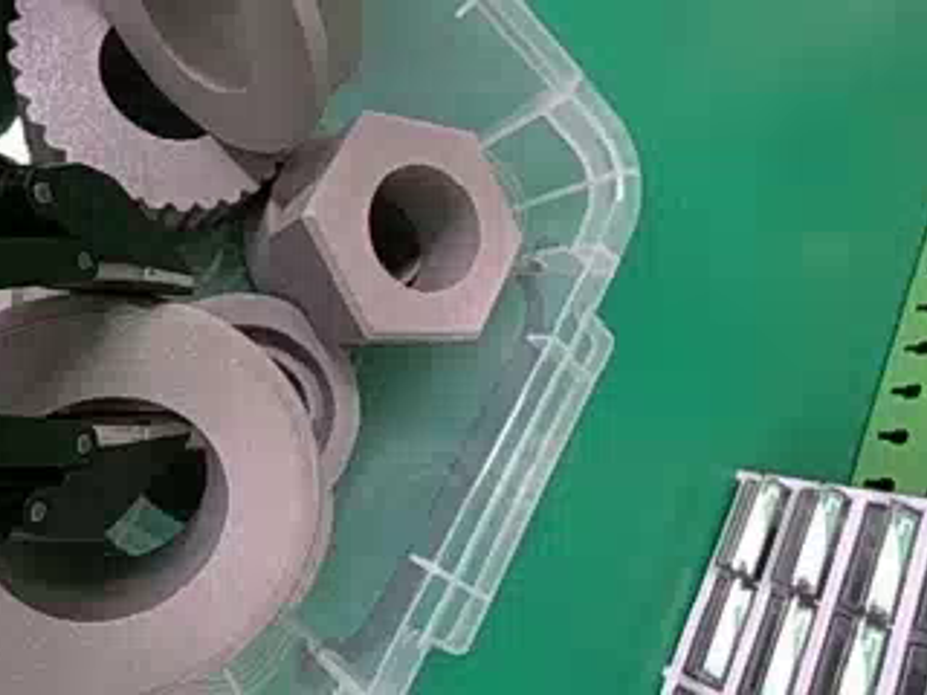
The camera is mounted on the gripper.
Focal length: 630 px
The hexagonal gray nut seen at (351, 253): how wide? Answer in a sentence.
My estimate is 0.101 m.
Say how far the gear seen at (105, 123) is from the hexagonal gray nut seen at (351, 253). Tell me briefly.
Approximately 0.106 m.
